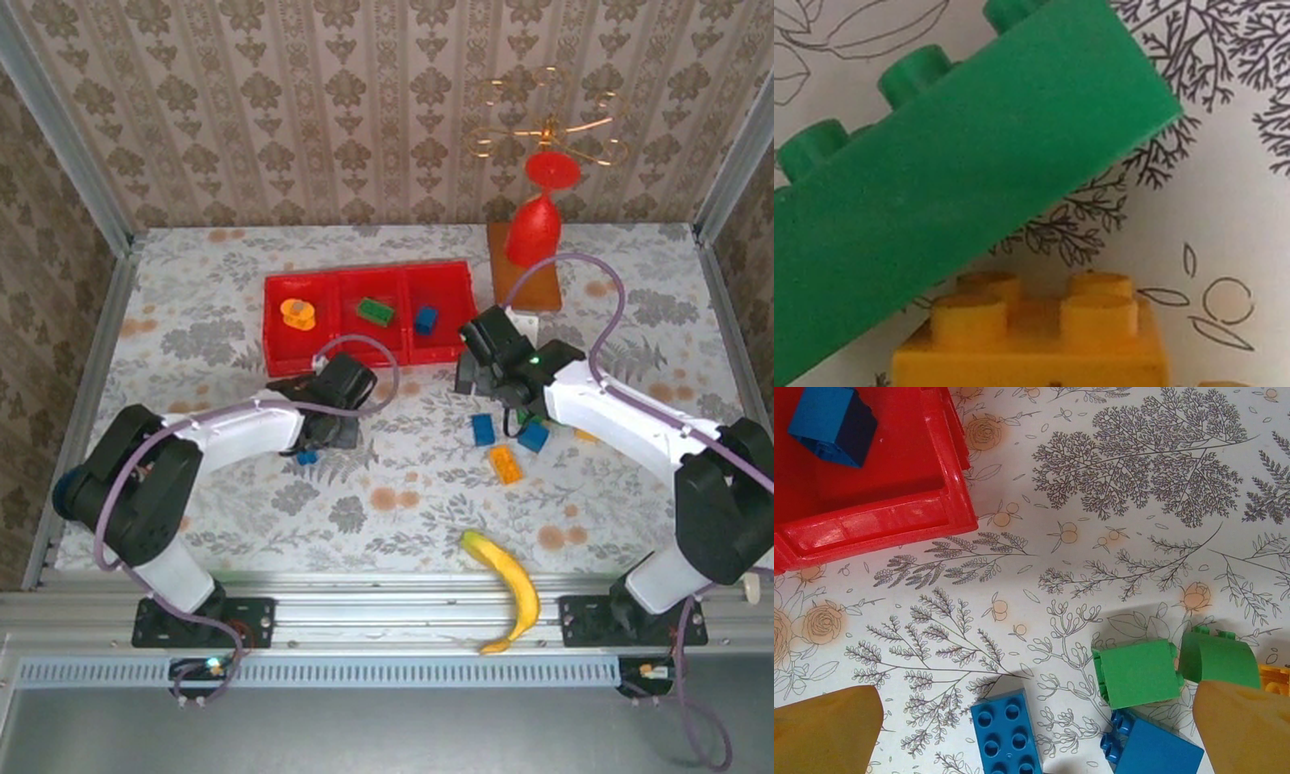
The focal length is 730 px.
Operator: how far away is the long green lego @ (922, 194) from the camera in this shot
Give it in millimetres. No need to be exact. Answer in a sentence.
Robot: The camera's distance to the long green lego @ (922, 194) comes out to 83 millimetres.
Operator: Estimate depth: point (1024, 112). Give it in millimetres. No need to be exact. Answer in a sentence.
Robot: Along the camera's viewing axis, point (1024, 112) is 81 millimetres out.
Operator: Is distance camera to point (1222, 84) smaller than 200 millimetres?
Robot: yes
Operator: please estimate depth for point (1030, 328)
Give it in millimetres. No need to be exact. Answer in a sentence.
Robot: Seen from the camera, point (1030, 328) lies at a depth of 96 millimetres.
